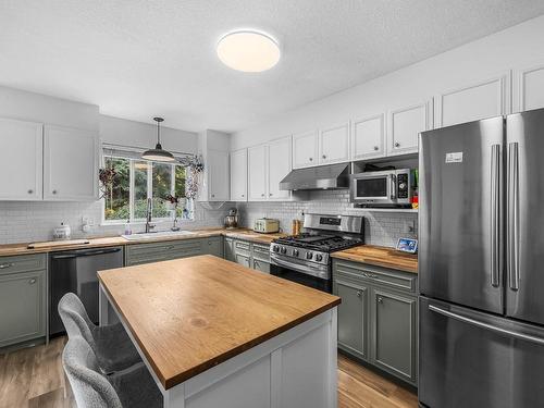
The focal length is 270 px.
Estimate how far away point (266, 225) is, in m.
3.961
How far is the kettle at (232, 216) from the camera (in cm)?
473.0
